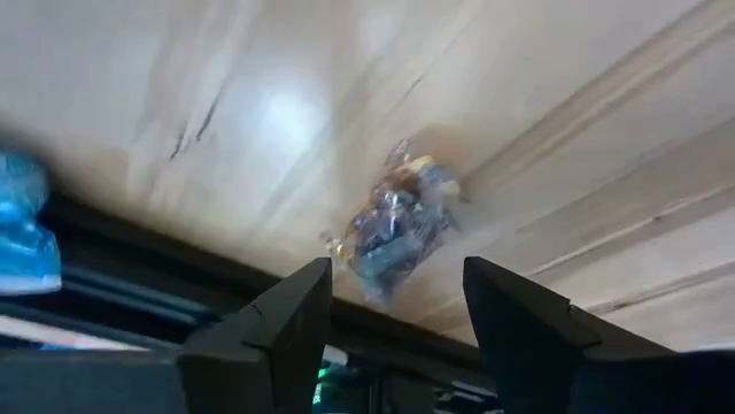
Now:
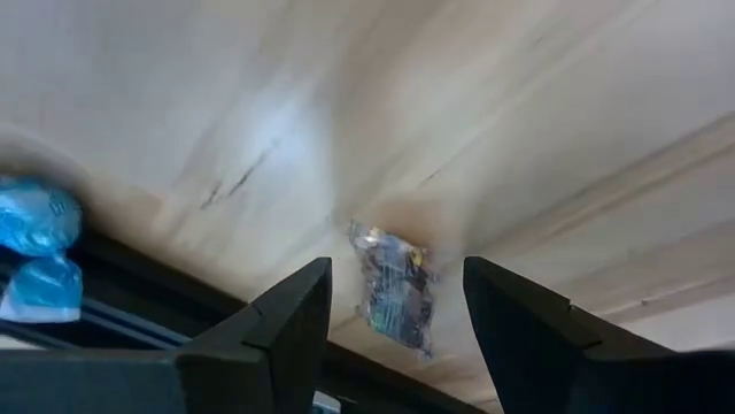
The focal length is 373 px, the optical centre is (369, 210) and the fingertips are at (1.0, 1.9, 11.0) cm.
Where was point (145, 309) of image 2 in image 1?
[131, 274]
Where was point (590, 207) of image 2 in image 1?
[587, 113]
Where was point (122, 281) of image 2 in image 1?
[102, 246]
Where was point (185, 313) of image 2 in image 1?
[176, 277]
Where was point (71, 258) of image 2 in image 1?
[42, 223]
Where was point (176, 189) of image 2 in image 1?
[139, 140]
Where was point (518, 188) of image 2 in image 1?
[511, 90]
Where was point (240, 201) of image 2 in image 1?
[211, 145]
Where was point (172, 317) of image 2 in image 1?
[163, 282]
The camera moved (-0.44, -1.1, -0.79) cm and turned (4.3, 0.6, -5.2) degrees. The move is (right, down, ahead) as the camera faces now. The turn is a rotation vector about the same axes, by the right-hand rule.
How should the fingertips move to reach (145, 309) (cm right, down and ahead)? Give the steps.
Match in image 1: (131, 274)
Lens distortion: small
Corrected for the turn = (131, 274) rotated by (-4.3, -0.6, 5.2) degrees = (116, 281)
Disparity in x = 116 - 145 = -29 px
Pixels from centre = 116 - 369 = -253 px
Depth = (focal length × move right - pixels from centre × move ahead) / disparity = (373 × (-0.44) - (-253) × (-0.79)) / (-29) = (-164.12 - 199.87) / (-29) = -363.99 / (-29) = 12.6 cm
Right of the camera = (x - centre x) × depth / focal length = (145 - 369) × 12.6 / 373 = -7.6 cm
Down from the camera = (y - centre y) × depth / focal length = (309 - 210) × 12.6 / 373 = 3.3 cm
Offset = (right, down, depth) - fingertips = (-7.6, 3.3, 12.6) - (1.0, 1.9, 11.0) = (-8.6, 1.4, 1.6) cm
Between the fingers? no
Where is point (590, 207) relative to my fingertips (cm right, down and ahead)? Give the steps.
Match in image 1: (587, 113)
Lens distortion: small
Corrected for the turn = (587, 113) rotated by (-4.3, -0.6, 5.2) degrees = (585, 162)
Disparity in y = 162 - 207 = -45 px
Pixels from centre = 162 - 210 = -48 px
Depth = (focal length × move down - pixels from centre × move ahead) / disparity = (373 × (-1.1) - (-48) × (-0.79)) / (-45) = (-410.3 - 37.92) / (-45) = -448.22 / (-45) = 10.0 cm
Right of the camera = (x - centre x) × depth / focal length = (590 - 369) × 10.0 / 373 = 5.9 cm
Down from the camera = (y - centre y) × depth / focal length = (207 - 210) × 10.0 / 373 = -0.1 cm
Offset = (right, down, depth) - fingertips = (5.9, -0.1, 10.0) - (1.0, 1.9, 11.0) = (4.9, -2.0, -1.0) cm
Between the fingers? no
